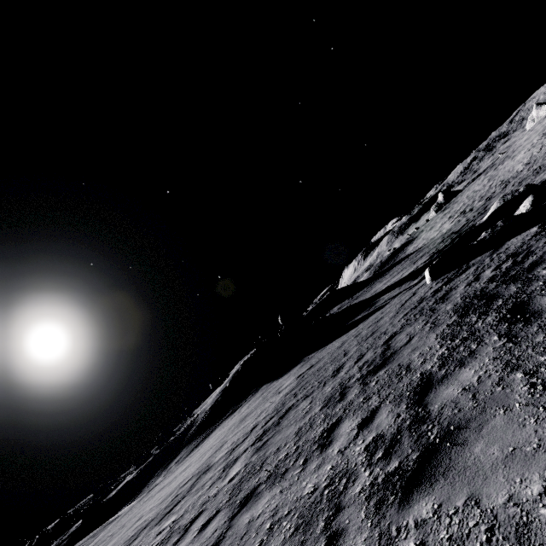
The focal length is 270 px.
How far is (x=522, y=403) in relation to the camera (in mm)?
2971

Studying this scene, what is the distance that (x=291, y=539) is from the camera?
355 cm

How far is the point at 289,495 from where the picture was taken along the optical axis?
4.54 metres

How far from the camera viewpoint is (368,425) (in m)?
4.80

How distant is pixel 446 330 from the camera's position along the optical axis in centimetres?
617

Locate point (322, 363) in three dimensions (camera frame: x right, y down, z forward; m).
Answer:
(2.27, 4.13, 12.41)

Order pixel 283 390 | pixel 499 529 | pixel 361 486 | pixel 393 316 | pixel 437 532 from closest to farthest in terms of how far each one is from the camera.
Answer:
pixel 499 529 < pixel 437 532 < pixel 361 486 < pixel 393 316 < pixel 283 390

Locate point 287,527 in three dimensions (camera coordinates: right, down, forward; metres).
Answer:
(0.21, 3.56, 3.81)

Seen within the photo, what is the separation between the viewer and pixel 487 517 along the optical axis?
86.7 inches

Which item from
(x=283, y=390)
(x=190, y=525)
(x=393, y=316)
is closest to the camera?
(x=190, y=525)

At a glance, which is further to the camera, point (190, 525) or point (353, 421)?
point (190, 525)

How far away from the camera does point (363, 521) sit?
301cm

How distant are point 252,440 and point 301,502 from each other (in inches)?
214

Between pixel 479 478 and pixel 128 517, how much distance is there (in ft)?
56.3

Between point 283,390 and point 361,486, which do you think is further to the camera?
point 283,390

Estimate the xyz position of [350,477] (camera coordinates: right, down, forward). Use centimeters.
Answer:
(109, 289, 386)

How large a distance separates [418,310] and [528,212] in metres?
6.47

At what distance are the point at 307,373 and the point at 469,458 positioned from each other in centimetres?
1044

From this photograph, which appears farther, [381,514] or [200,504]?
[200,504]

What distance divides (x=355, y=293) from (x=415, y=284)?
39.8 m

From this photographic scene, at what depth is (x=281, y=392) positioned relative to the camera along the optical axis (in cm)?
1303

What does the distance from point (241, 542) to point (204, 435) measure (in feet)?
54.6

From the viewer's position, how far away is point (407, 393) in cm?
486
